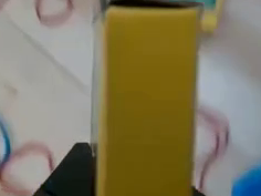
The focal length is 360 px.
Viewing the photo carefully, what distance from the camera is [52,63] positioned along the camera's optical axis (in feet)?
1.032

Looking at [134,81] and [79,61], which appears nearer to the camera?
[134,81]

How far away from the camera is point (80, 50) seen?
1.035 feet

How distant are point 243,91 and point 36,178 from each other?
17.8 cm

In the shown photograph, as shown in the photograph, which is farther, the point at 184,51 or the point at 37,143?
the point at 37,143

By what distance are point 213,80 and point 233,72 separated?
1.6cm

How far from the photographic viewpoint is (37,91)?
30.9 cm

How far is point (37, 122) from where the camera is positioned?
30.1 cm

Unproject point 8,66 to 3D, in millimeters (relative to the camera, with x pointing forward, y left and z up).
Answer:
(319, 113, 30)

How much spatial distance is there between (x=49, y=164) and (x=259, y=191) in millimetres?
158

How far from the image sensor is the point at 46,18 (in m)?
0.328

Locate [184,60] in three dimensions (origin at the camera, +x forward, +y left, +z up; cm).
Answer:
(5.3, -0.7, 0.5)

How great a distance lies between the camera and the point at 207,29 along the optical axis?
0.306m

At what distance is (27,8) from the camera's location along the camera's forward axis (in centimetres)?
33.3

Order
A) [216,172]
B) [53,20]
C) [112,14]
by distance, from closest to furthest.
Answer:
[112,14], [216,172], [53,20]

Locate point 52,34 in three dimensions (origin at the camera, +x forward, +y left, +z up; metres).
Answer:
(0.322, 0.072, 0.058)

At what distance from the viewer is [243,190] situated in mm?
262

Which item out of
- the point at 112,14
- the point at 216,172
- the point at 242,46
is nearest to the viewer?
the point at 112,14

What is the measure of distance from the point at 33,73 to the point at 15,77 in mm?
17

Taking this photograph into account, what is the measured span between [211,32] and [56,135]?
154 mm

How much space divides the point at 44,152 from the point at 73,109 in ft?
0.142

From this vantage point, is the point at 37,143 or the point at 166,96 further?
the point at 37,143

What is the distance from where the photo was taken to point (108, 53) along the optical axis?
5.1cm
